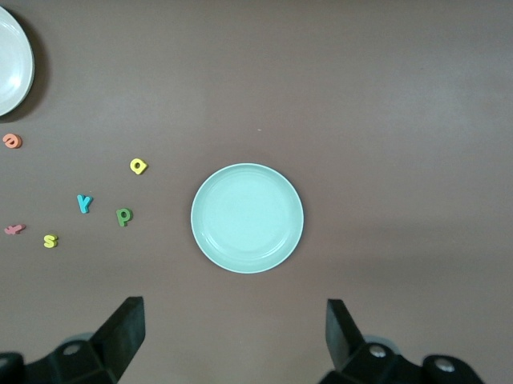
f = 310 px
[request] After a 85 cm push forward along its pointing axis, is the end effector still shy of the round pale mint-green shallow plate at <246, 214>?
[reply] no
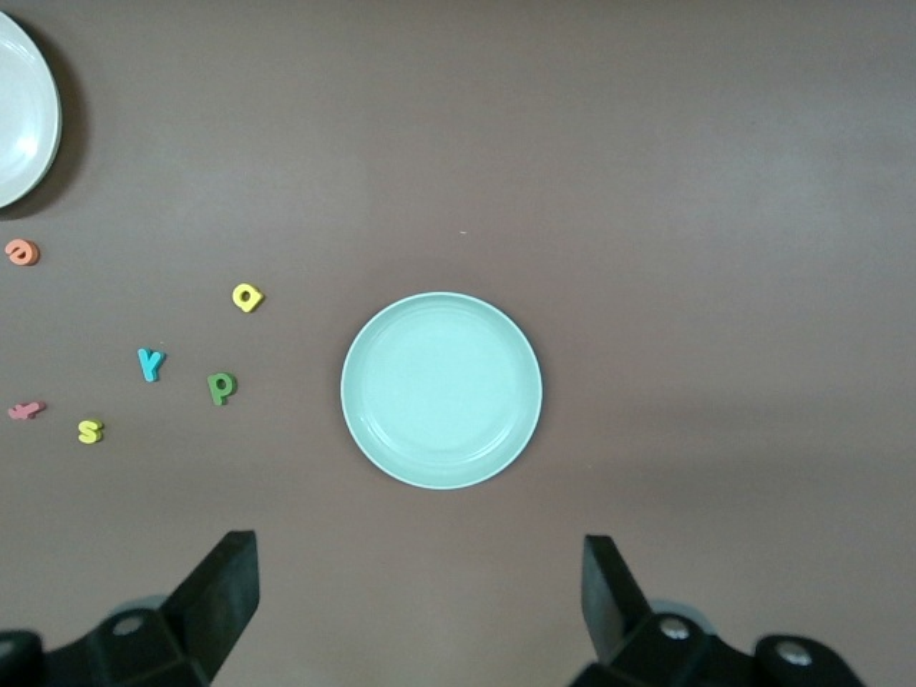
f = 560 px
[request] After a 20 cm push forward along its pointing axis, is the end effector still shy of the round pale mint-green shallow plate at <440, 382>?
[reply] yes
